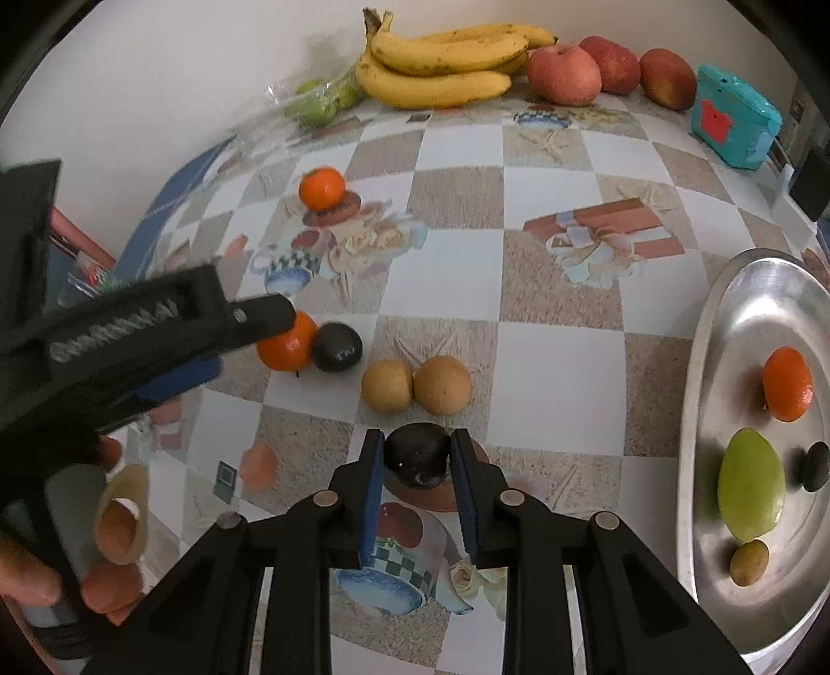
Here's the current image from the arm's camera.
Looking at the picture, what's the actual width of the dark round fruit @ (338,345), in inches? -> 1.0 in
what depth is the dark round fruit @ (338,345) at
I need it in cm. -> 15.8 cm
